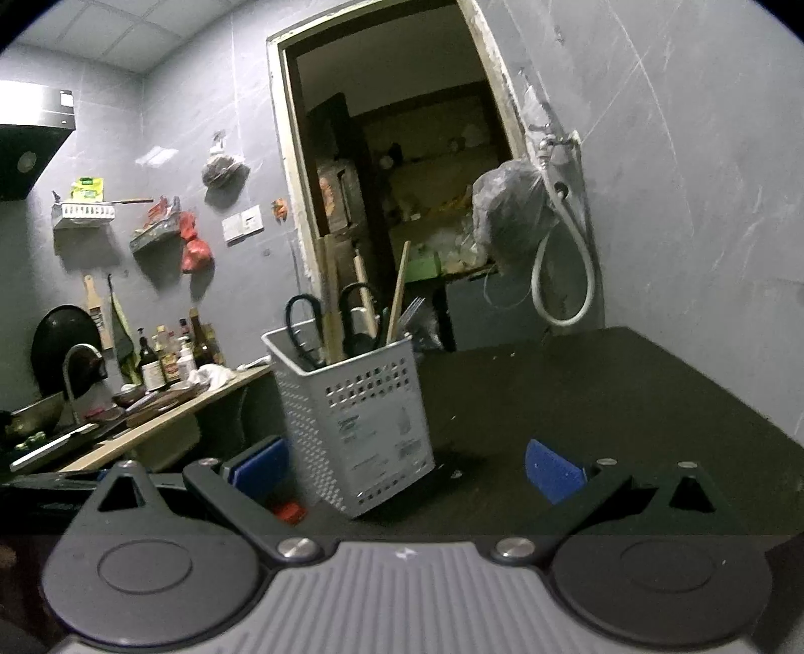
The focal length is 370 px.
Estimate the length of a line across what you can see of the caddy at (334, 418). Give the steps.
Physical size ~ 14.3 cm
Endpoints: (286, 430), (421, 397)
Size in pixels = sqrt((421 - 286)**2 + (430 - 397)**2) = 139 px
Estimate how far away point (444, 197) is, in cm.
228.4
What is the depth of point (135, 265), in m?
1.252
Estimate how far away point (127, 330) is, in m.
1.159
